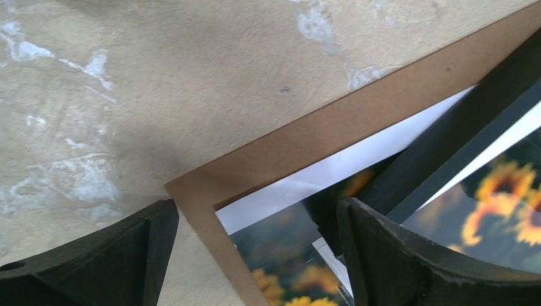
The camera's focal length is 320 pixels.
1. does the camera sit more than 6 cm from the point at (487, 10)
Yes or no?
Yes.
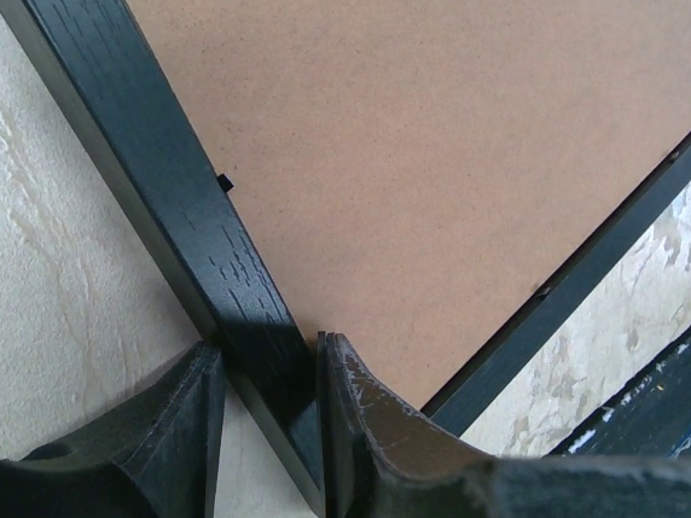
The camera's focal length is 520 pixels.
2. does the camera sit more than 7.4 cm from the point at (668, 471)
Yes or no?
No.
